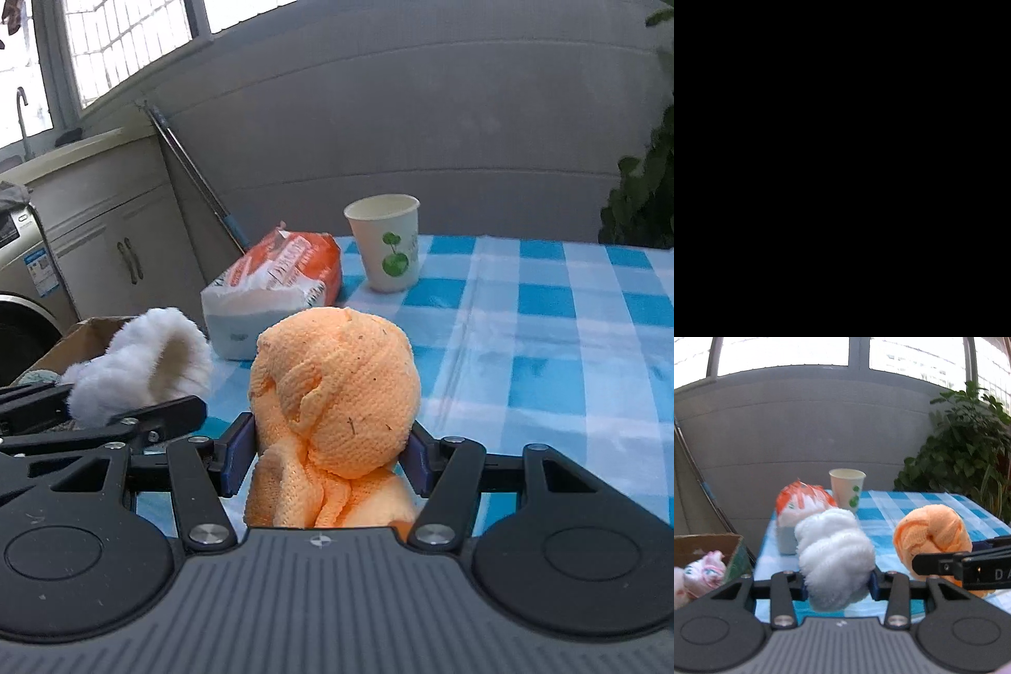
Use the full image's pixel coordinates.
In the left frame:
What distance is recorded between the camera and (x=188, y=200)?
108.9 cm

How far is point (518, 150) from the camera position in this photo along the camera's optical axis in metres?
0.661

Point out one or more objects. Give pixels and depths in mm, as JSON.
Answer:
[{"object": "tablecloth", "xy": [580, 332], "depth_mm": 262}]

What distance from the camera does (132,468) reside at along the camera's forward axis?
0.079m

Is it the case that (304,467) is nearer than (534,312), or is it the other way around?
(304,467)

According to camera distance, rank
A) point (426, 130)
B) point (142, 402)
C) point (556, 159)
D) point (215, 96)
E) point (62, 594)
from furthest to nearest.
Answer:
point (215, 96), point (426, 130), point (556, 159), point (142, 402), point (62, 594)

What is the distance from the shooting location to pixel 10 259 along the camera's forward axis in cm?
57.7

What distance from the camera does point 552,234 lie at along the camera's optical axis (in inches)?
28.69

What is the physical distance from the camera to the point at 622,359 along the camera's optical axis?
0.744ft

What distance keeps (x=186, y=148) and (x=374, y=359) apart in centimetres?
113.1

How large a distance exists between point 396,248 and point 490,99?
1.832 feet

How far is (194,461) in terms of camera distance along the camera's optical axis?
0.083 meters

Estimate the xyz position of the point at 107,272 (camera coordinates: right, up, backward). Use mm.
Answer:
(-622, 173, -901)

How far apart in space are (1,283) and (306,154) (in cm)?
76.5

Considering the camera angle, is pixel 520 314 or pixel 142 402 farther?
pixel 520 314

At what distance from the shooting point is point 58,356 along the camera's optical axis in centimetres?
40.0

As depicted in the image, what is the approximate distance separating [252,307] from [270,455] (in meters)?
0.172

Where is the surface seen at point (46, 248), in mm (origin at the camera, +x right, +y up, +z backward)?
(-644, 194, -661)
